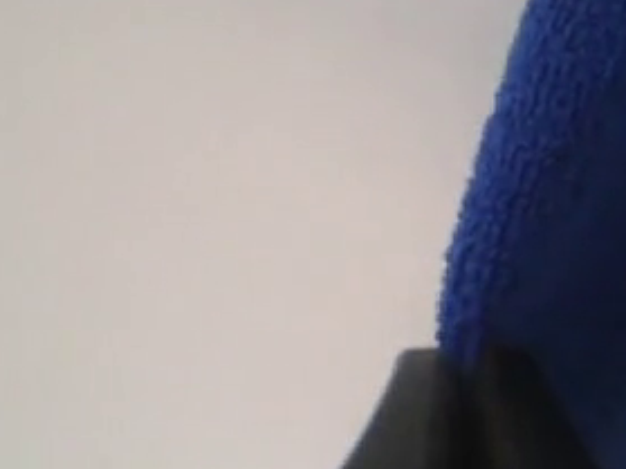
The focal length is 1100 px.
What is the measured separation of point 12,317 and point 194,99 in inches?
3.16

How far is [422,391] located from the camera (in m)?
0.10

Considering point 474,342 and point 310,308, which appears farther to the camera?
point 310,308

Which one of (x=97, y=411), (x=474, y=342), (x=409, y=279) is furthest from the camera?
(x=97, y=411)

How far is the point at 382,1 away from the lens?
222 millimetres

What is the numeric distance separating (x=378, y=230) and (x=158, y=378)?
0.07m

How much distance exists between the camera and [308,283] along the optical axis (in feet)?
0.78

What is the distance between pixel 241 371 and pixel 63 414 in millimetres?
57

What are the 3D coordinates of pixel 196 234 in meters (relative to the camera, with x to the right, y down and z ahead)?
(-0.026, 0.000, 0.255)

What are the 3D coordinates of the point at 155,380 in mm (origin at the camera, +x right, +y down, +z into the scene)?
(-35, 33, 265)

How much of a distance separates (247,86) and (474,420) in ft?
0.51

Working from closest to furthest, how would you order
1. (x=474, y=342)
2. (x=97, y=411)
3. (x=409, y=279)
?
(x=474, y=342) < (x=409, y=279) < (x=97, y=411)

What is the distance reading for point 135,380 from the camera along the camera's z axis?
26.9 centimetres

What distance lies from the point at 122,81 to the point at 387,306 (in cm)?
8.8

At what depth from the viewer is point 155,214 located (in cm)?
26.2

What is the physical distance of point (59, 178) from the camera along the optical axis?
0.920 ft

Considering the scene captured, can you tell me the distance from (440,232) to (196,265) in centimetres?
6.5

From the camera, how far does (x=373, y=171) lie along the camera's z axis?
22.6cm

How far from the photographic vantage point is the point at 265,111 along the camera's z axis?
0.24 metres

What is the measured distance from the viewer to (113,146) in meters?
0.27

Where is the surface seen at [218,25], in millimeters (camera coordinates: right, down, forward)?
(-21, -47, 247)

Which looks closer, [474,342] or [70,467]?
[474,342]

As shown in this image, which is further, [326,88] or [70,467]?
[70,467]
